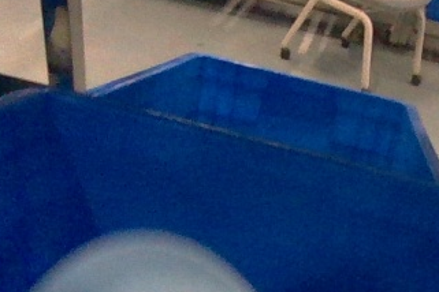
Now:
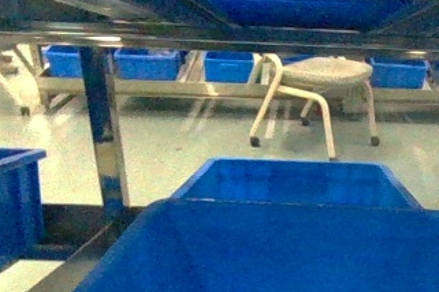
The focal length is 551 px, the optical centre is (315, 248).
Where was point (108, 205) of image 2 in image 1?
[57, 86]
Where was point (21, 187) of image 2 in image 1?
out of view
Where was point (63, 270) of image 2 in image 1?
out of view
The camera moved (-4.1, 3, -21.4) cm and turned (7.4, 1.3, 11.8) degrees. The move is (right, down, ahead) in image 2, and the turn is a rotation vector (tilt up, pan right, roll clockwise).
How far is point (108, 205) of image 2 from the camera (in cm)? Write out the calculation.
In image 1: (57, 86)
Lens distortion: small
With the camera's turn undone = (57, 86) rotated by (-7.4, -1.3, -11.8) degrees = (28, 215)
Shift in x = 28 − 108 = -80 px
Pixels from centre = 28 − 315 = -287 px
Depth = (focal length × move right − pixels from centre × move ahead) / shift = (551 × (-4.1) − (-287) × (-21.4)) / (-80) = (-2259.1 − 6141.8) / (-80) = -8400.9 / (-80) = 105.0 cm
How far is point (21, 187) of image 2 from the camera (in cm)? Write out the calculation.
In image 1: out of view, so can't triangulate
Estimated depth ≈ 95.4 cm
